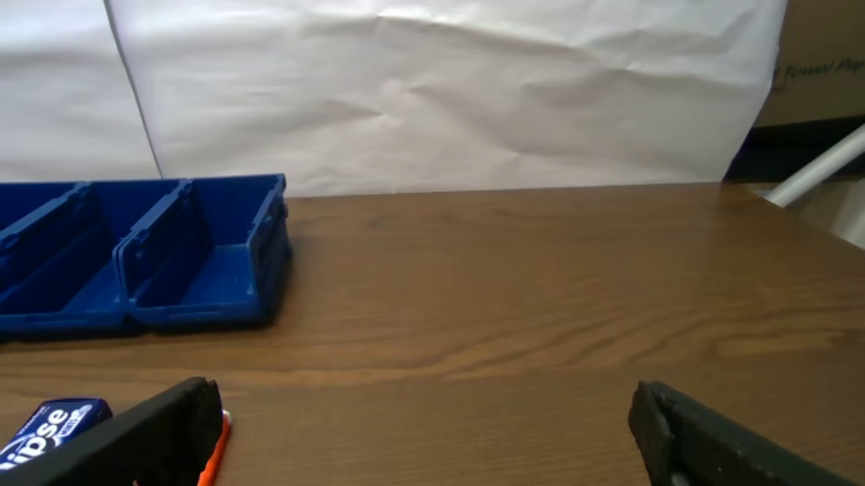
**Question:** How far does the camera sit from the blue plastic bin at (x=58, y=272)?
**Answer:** 38.6 cm

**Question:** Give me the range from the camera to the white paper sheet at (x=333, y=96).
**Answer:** 52.7 cm

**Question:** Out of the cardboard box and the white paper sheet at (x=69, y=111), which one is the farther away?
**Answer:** the cardboard box

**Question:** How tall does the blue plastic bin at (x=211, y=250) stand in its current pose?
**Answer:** 8.3 cm

